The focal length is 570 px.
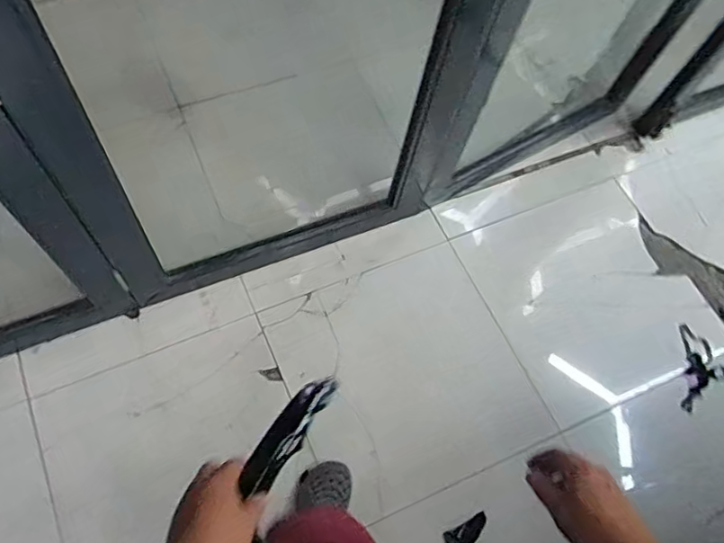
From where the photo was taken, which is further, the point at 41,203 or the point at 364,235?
the point at 364,235

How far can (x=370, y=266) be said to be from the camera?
1.56 m

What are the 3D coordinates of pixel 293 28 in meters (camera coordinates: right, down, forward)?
(-0.220, -0.778, 1.810)

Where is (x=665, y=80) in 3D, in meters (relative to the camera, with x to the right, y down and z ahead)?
(0.894, -0.564, 1.737)

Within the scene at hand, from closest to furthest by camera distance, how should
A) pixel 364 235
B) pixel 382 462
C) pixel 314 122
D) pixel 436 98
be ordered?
1. pixel 436 98
2. pixel 382 462
3. pixel 364 235
4. pixel 314 122

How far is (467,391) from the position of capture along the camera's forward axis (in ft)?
4.76

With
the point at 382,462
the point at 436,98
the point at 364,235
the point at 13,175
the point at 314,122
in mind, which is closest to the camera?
the point at 13,175

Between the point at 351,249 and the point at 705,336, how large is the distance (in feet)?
3.20

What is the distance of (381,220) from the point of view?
159.2cm

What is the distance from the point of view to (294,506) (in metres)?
1.28

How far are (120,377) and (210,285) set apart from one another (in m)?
0.32

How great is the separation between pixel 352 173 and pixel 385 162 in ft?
0.39

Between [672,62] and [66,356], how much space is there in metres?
1.86

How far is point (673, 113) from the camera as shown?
5.773 ft

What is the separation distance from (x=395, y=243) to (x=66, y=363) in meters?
0.90

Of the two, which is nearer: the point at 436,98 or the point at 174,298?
the point at 436,98

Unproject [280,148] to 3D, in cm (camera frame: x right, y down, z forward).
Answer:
(-27.6, -41.2, 189.8)

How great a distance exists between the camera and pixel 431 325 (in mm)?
1522

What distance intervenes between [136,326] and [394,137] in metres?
0.98

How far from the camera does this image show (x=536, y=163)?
1725mm

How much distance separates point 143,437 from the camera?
1.36 meters

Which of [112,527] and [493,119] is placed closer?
[112,527]

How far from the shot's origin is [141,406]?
1380mm
